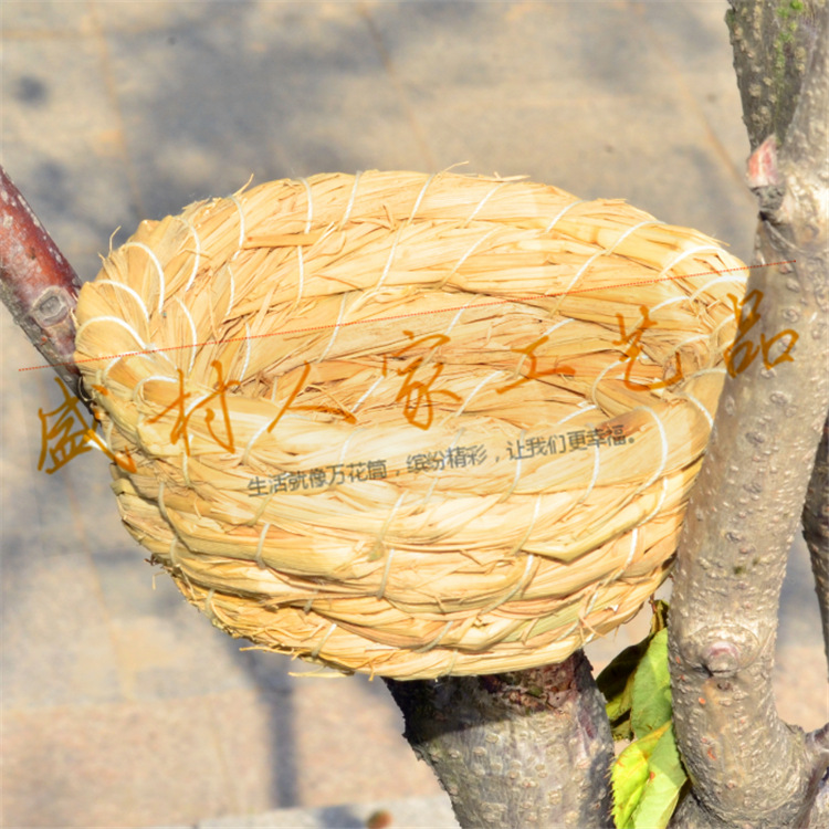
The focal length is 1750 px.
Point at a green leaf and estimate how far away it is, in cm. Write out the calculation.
Location: (625, 677)
Edges: (614, 738), (656, 601)
Apparent size = √((656 - 614)² + (738 - 601)²) = 143 px
Physical size ≈ 2.6 cm
Distance from the camera = focal length × physical size / apparent size = 1750 × 2.6 / 143 = 31.8 cm
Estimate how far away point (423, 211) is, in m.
0.331
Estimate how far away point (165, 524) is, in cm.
27.4
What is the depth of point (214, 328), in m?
0.322
